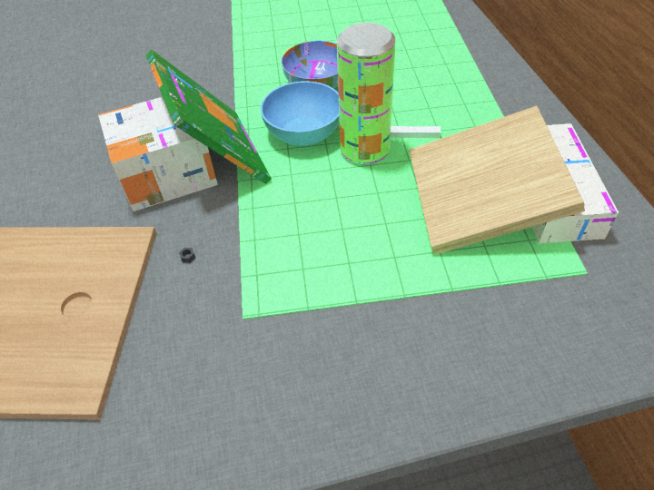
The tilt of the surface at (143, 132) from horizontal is 0 deg.
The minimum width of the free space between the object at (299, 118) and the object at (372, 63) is 4 mm.
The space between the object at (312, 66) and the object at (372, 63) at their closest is 67 mm.
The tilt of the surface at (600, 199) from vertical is 90 deg.
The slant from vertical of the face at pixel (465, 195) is 70 deg.
